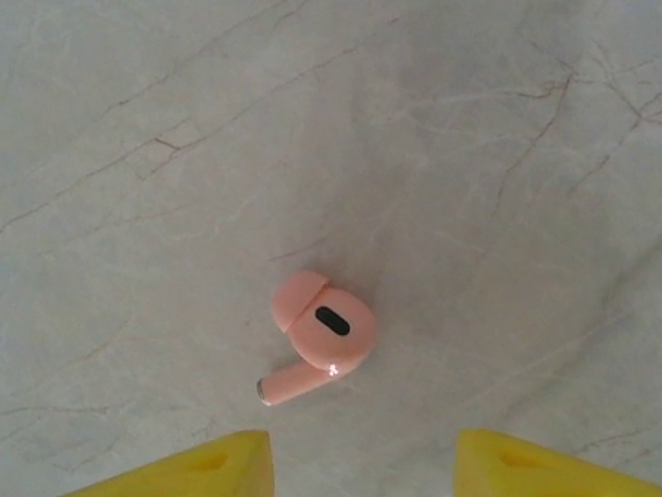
| Cam-frame end effector up/down to face the pink earbud | up |
| forward reach from the fingertips to the pink earbud (millimetres) | 22 |
